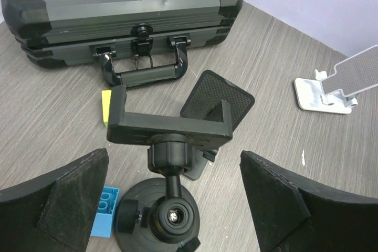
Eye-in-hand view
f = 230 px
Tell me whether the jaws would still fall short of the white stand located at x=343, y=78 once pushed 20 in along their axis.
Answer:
No
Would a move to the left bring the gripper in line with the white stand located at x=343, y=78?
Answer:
No
